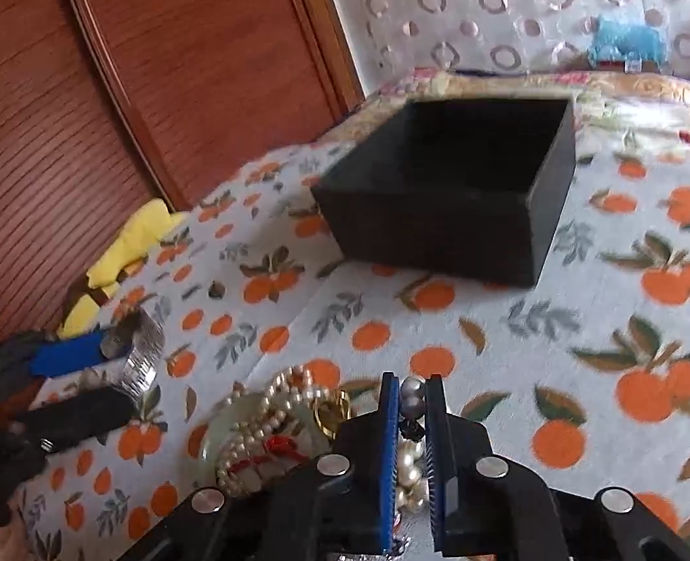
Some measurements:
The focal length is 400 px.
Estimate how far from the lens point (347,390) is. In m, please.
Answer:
Approximately 0.189 metres.
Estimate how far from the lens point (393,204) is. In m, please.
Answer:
Approximately 0.200 metres.
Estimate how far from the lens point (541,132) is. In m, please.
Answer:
Approximately 0.234 metres.
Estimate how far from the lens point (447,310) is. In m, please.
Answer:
Approximately 0.201 metres.
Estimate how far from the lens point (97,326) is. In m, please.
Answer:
Approximately 0.350 metres.
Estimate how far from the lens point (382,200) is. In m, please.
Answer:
Approximately 0.202 metres.
